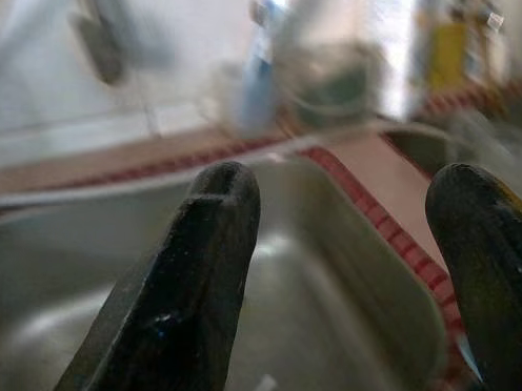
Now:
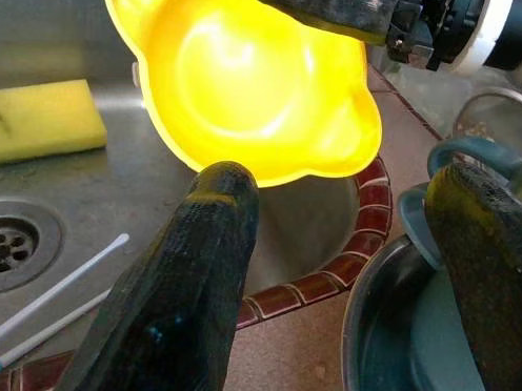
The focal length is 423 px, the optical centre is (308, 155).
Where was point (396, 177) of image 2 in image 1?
hidden
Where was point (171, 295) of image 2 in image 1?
on the gripper
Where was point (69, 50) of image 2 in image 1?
hidden
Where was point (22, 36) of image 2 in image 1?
hidden
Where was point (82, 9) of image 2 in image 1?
hidden
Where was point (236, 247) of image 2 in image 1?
on the gripper
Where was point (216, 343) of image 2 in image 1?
on the gripper
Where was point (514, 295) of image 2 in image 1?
on the gripper
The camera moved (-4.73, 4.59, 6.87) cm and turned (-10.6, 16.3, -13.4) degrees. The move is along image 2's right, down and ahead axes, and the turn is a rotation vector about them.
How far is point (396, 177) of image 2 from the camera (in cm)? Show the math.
In image 1: hidden, so can't triangulate
Depth by eye ≈ 26.4 cm
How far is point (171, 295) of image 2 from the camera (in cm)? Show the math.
In image 1: it moves with the camera, so can't triangulate
Depth by eye ≈ 6.0 cm
